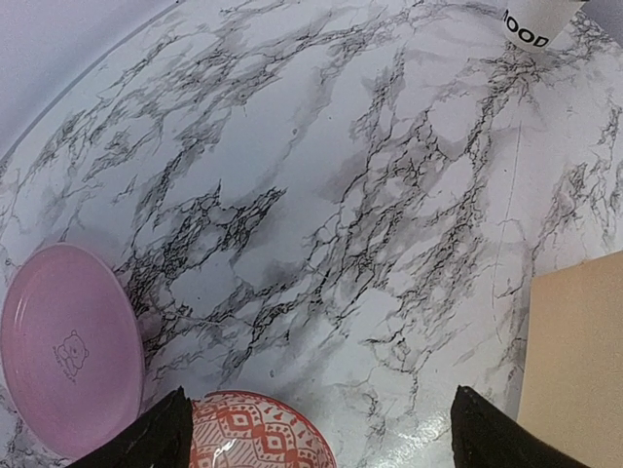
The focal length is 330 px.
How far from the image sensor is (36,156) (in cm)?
29.6

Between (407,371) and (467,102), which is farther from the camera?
(467,102)

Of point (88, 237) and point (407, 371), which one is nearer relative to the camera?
point (407, 371)

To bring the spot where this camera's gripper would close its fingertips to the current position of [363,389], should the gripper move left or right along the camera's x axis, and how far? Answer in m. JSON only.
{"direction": "right", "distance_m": 0.033}

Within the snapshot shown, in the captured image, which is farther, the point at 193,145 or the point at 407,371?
the point at 193,145

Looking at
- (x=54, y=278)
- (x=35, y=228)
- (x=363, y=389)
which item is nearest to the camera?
(x=363, y=389)

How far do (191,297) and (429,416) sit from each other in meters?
0.209

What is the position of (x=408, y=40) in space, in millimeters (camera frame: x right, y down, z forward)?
(96, -213, 297)

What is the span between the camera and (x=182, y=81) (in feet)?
0.983

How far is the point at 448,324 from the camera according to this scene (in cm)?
23.3

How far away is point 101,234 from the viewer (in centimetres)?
26.6

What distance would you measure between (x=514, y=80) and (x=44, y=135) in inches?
22.06

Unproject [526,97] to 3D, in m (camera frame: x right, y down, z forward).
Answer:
(0.219, -0.150, 0.276)

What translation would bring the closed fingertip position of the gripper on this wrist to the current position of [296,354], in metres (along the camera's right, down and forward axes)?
(-0.017, 0.031, 0.141)

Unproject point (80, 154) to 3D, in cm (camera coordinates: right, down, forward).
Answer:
(-26.1, -9.5, 28.9)

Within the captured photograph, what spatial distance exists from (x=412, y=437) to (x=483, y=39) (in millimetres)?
406

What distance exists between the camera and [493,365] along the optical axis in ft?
0.730

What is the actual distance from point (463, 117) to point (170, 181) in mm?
275

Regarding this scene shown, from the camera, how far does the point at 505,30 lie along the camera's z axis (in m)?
0.292

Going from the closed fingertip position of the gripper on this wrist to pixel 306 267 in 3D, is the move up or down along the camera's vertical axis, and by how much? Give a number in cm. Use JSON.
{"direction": "up", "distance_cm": 3.3}

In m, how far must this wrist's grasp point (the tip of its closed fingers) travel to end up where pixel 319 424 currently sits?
0.154

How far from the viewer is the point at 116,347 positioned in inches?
9.22

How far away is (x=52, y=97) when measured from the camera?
319 millimetres

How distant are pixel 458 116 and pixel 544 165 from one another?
0.318 ft

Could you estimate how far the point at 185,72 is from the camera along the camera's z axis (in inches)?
11.90

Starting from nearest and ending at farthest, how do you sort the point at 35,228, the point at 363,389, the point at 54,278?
the point at 363,389 → the point at 54,278 → the point at 35,228

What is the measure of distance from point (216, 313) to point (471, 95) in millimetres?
306
